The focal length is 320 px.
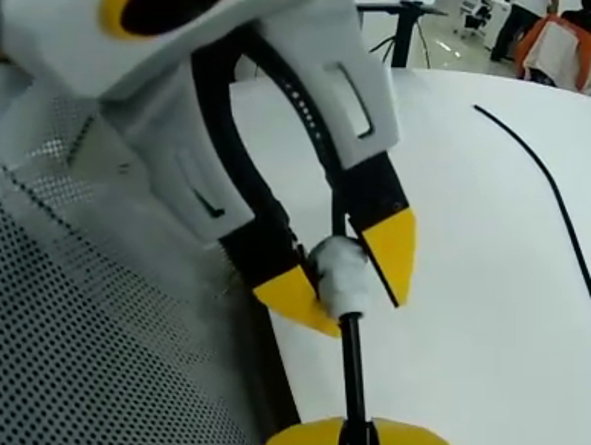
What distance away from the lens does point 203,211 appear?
104 millimetres

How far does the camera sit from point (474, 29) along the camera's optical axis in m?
4.051

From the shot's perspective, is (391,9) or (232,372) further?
(391,9)

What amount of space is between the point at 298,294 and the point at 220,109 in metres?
0.073

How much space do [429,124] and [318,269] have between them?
357 millimetres

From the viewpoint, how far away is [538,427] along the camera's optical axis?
146 millimetres

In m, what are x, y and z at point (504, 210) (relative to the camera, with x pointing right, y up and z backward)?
(0.217, 0.021, -0.290)

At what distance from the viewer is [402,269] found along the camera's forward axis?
0.395 ft

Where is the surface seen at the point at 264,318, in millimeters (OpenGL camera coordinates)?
(-25, -71, -237)

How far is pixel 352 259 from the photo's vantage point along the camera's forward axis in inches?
4.73

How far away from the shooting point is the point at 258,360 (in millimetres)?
214

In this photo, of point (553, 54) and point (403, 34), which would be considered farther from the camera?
point (553, 54)

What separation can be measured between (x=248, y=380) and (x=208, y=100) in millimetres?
176

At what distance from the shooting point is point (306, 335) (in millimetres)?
215

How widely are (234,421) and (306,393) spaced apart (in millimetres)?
51

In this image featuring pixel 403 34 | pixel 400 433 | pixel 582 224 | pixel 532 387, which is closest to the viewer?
pixel 400 433

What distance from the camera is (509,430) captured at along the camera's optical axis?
15.1 centimetres

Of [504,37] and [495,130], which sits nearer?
[495,130]

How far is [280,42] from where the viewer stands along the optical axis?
84 mm

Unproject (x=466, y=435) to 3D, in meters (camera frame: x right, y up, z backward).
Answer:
(0.108, -0.138, -0.155)

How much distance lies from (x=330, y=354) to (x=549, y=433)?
0.589ft

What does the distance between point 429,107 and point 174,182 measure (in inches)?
17.12

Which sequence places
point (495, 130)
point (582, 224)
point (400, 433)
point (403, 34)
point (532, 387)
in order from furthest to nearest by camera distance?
point (403, 34), point (495, 130), point (582, 224), point (532, 387), point (400, 433)
